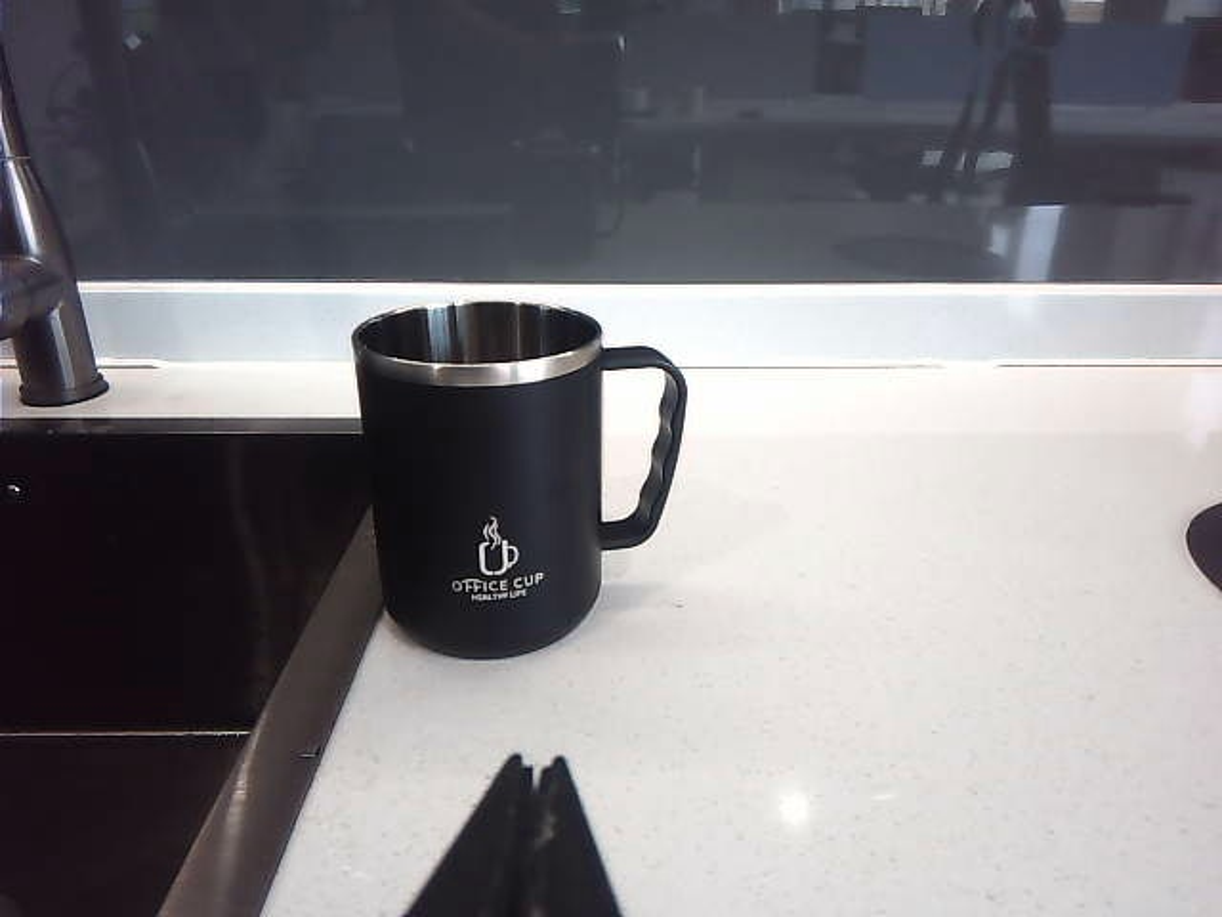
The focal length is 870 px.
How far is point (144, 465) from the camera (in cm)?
47.5
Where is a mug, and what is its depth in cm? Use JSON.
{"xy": [482, 392], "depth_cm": 26.4}
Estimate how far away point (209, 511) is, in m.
0.463
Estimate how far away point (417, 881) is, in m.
0.225
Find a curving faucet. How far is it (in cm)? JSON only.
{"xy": [41, 297], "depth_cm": 50.4}
